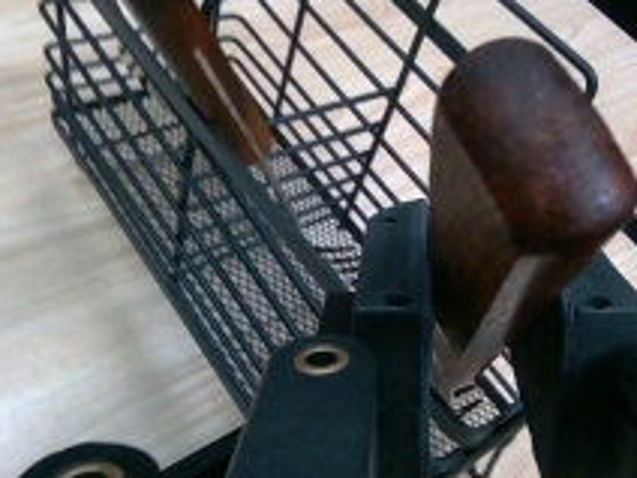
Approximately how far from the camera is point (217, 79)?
0.144 metres

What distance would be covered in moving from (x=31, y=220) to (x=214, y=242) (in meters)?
0.070

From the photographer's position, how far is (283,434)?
0.204 ft

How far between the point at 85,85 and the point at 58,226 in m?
0.083

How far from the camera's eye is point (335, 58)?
0.378m

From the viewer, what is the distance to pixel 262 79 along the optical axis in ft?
1.160

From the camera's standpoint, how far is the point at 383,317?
3.04 inches

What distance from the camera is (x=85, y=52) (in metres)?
0.337

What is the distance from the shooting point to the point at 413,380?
0.078m

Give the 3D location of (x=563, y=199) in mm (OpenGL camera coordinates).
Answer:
(21, 3, -54)

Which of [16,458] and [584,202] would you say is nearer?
[584,202]

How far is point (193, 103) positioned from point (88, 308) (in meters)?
0.130

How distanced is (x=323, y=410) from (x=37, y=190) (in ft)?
0.813

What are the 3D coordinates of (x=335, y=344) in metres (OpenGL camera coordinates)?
(0.002, -0.012, -0.076)

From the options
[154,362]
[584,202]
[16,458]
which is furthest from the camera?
[154,362]

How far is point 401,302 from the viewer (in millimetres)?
80

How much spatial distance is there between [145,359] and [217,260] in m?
0.048

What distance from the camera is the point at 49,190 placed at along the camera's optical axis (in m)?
0.284

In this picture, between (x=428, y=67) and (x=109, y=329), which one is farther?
(x=428, y=67)

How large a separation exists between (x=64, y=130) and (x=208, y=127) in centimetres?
16.6

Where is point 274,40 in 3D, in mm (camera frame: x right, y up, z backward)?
(-23, 112, -374)

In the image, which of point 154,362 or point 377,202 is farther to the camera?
point 377,202

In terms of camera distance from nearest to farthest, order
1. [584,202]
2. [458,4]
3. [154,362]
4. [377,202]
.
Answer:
[584,202], [154,362], [377,202], [458,4]
